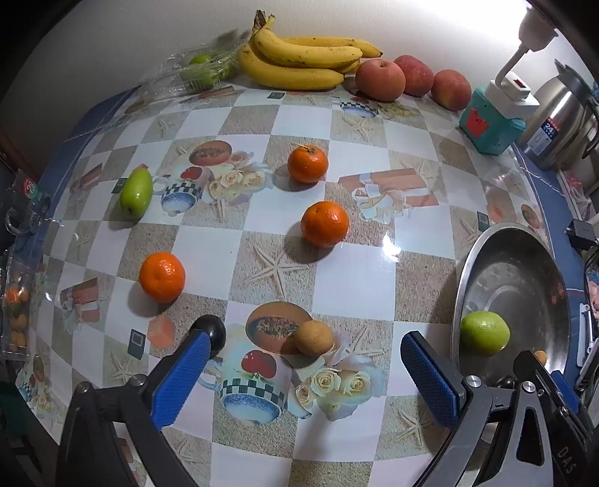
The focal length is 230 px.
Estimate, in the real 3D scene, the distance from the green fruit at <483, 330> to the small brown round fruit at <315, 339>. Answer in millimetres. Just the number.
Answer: 136
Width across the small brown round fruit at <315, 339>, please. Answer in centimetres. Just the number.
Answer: 2.5
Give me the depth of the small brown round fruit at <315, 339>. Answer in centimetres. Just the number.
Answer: 14.5
